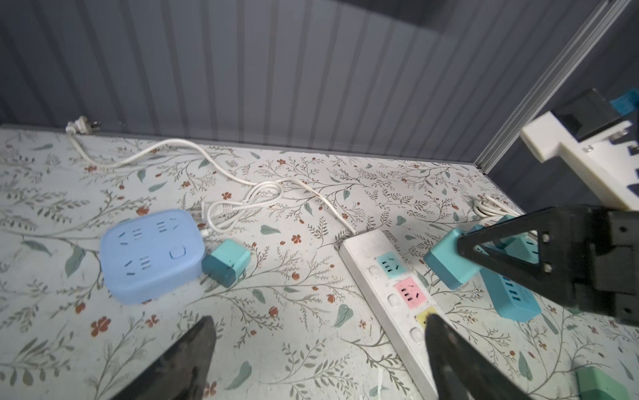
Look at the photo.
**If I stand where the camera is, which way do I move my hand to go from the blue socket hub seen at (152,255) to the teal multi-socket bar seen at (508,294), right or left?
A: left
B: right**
B

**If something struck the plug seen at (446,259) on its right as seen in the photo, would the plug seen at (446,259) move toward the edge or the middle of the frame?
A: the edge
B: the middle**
B

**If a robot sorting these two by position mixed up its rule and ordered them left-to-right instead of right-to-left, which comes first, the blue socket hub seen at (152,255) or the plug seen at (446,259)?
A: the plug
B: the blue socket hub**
B

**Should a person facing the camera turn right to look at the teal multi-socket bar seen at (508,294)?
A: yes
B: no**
B

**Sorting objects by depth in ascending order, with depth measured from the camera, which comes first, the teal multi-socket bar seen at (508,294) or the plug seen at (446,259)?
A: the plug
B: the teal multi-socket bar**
A

